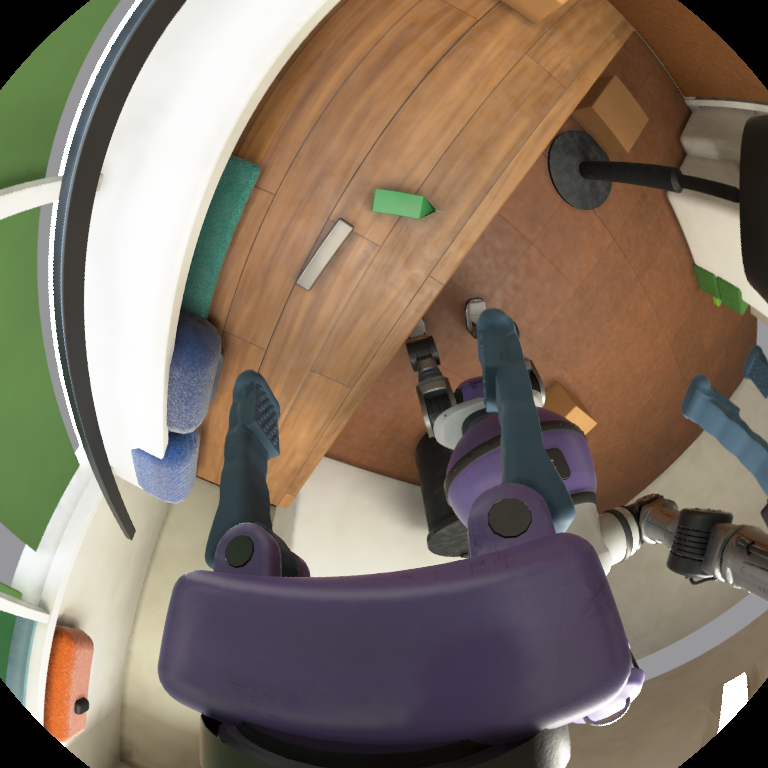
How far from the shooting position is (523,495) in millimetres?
55

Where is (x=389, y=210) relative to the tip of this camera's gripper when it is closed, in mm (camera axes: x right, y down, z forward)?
(18, -328, 364)

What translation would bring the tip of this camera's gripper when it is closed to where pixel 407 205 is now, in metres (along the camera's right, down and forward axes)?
(0.053, -0.338, 0.359)

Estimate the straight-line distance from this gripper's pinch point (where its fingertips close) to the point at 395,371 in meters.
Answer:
1.500

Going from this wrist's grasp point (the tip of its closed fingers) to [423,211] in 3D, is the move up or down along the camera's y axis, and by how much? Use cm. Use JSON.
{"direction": "up", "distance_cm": 33.2}

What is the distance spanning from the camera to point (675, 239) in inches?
42.80

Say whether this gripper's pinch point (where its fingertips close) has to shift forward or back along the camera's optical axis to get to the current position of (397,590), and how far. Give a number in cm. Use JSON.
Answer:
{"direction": "back", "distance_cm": 9.9}

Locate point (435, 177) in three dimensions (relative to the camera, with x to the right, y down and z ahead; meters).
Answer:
(0.108, -0.432, 0.498)

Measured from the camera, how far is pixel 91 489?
1.937 feet

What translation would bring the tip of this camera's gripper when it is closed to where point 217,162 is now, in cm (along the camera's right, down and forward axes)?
(-24.3, -32.3, 16.2)

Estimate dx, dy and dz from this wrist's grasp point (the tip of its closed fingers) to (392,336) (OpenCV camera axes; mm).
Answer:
(28, -109, 587)

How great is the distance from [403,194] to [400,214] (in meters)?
0.042

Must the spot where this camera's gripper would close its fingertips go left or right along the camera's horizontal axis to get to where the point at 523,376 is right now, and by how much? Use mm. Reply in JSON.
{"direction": "right", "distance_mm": 52}

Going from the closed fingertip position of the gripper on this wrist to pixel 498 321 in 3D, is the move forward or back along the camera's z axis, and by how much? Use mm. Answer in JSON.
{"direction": "back", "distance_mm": 25}

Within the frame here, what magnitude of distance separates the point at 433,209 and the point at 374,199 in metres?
0.121

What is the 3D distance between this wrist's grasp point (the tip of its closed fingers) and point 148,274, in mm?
513

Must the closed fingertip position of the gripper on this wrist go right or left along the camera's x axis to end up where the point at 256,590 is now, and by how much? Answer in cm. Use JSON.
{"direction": "left", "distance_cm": 1.6}

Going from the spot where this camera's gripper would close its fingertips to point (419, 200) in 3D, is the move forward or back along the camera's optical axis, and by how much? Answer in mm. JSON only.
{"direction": "forward", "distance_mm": 354}

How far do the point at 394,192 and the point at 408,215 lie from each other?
5.5 cm

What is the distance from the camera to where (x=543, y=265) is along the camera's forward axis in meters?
1.280
